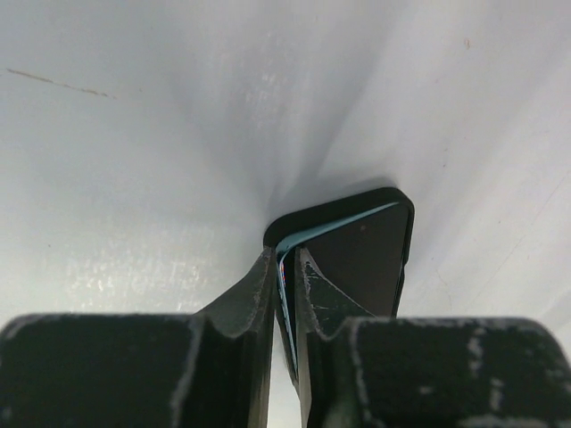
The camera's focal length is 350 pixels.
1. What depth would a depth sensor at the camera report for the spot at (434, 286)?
24.3 cm
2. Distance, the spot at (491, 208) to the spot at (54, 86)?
22.3 cm
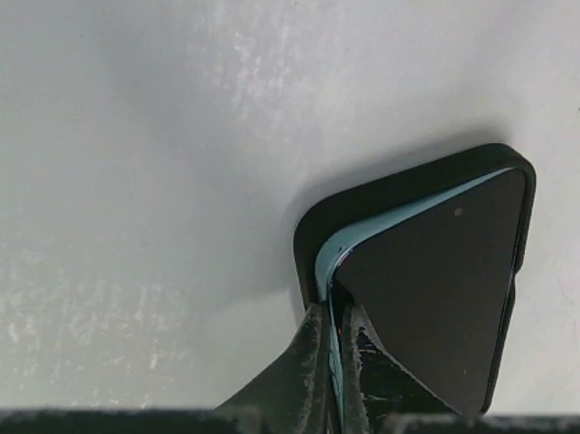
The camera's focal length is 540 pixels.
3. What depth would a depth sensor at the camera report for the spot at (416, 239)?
14.2 cm
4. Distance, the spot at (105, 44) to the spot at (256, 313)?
8.5 cm
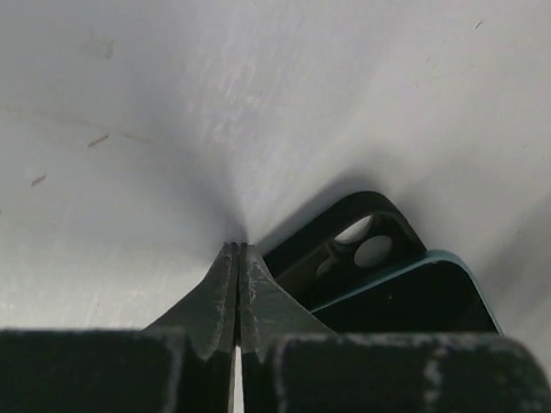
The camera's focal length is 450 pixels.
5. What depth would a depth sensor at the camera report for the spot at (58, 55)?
9.9 cm
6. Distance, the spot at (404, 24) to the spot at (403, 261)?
8.7 cm
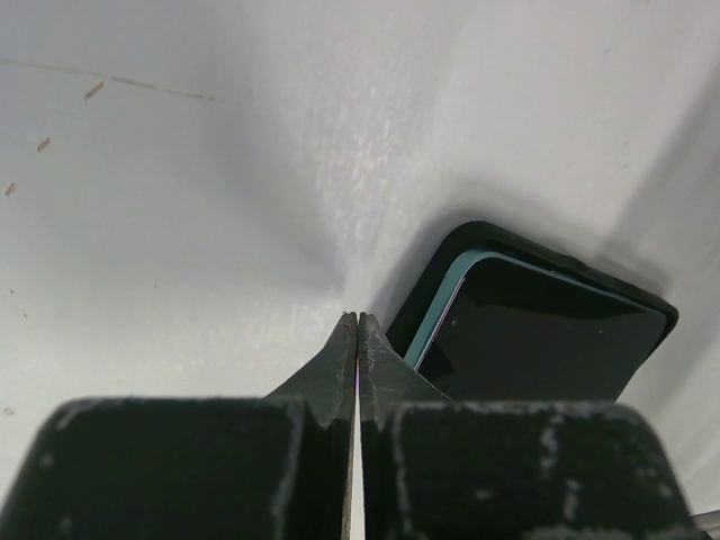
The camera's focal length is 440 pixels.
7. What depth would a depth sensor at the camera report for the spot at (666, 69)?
15.2 cm
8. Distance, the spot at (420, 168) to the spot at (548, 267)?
6.4 cm
